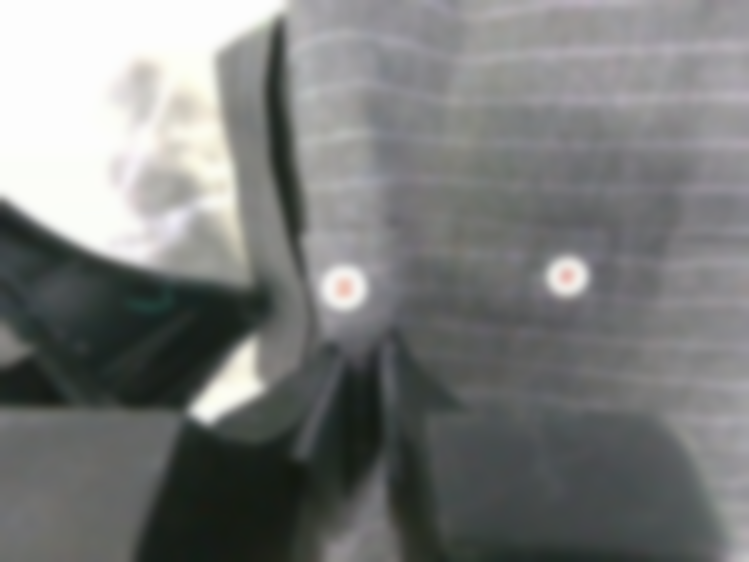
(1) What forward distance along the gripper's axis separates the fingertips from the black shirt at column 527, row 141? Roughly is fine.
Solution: The black shirt at column 527, row 141: 5 cm.
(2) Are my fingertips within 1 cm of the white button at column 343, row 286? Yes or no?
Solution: No.
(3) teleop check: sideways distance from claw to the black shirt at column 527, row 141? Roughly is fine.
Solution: 5 cm right, more or less.
